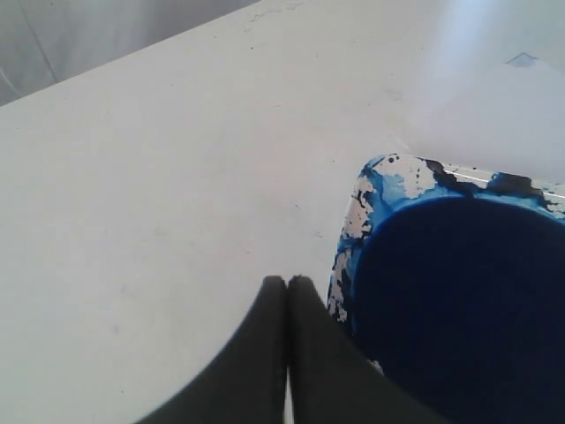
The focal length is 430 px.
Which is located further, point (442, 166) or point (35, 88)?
point (35, 88)

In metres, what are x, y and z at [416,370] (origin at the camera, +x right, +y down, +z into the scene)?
(0.079, 0.103, 0.255)

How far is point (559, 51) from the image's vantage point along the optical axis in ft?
1.463

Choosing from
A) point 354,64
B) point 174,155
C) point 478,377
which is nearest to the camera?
point 478,377

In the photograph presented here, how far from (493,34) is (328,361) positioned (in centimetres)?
48.8

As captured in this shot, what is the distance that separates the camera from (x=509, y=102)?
0.402m

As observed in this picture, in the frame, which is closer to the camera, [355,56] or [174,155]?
[174,155]

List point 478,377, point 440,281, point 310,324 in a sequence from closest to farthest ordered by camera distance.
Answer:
1. point 310,324
2. point 478,377
3. point 440,281

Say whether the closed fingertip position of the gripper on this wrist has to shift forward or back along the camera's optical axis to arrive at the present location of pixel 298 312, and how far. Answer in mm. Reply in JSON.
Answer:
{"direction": "back", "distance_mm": 25}

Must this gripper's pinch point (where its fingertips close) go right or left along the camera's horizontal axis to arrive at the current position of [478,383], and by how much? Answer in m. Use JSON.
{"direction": "right", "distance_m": 0.111}

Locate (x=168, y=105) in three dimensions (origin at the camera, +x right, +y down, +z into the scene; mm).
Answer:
(-107, -83, 416)

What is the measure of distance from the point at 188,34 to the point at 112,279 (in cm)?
29.8

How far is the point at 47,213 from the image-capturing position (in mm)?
340

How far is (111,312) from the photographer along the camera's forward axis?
11.33 inches

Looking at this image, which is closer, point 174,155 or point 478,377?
point 478,377

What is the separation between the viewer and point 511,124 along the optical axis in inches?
15.12

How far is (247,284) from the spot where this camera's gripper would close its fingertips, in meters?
0.184

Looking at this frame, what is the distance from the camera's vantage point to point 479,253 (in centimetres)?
30.2

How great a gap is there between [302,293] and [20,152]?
1.203 ft

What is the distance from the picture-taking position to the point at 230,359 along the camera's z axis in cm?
7.7

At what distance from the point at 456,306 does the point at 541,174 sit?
0.148m

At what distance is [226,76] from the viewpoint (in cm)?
44.0

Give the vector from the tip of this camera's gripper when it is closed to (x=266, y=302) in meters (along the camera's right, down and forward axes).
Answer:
(-0.005, -0.007, -0.021)

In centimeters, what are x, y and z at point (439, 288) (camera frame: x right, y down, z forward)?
(10.4, 6.2, 28.6)

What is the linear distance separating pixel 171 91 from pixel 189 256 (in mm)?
190

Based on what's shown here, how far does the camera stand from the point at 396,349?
10.35 inches
